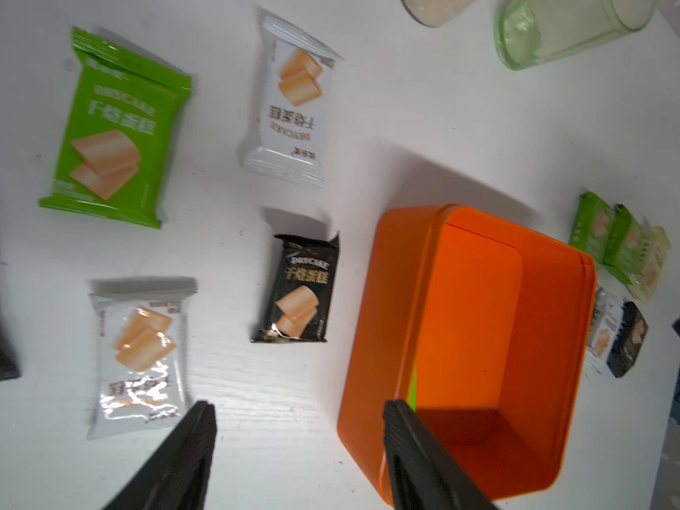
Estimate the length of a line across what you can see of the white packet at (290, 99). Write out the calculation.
Physical size ≈ 4.3 cm
Endpoints: (263, 96), (328, 105)
Size in pixels = √((328 - 263)² + (105 - 96)²) = 66 px
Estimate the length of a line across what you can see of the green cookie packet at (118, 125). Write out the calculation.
Physical size ≈ 8.0 cm
Endpoints: (101, 216), (133, 53)
Size in pixels = √((133 - 101)² + (216 - 53)²) = 166 px
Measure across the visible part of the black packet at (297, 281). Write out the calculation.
Physical size ≈ 6.4 cm
Endpoints: (289, 342), (304, 237)
Size in pixels = √((304 - 289)² + (342 - 237)²) = 106 px
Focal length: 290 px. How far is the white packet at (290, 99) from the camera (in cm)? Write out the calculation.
Depth = focal length · physical size / size in pixels = 290 · 4.3 / 66 = 18.9 cm
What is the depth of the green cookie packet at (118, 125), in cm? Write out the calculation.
Depth = focal length · physical size / size in pixels = 290 · 8.0 / 166 = 14.0 cm
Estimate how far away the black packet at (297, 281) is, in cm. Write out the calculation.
Depth = focal length · physical size / size in pixels = 290 · 6.4 / 106 = 17.5 cm
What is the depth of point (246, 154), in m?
0.184
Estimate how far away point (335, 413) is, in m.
0.220
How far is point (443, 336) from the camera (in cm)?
25.4
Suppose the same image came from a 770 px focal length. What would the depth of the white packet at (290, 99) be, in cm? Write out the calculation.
Depth = focal length · physical size / size in pixels = 770 · 4.3 / 66 = 50.2 cm
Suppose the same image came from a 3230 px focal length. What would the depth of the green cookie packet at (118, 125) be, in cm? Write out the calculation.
Depth = focal length · physical size / size in pixels = 3230 · 8.0 / 166 = 155.7 cm
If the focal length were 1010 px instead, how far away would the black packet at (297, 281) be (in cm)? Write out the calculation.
Depth = focal length · physical size / size in pixels = 1010 · 6.4 / 106 = 61.0 cm
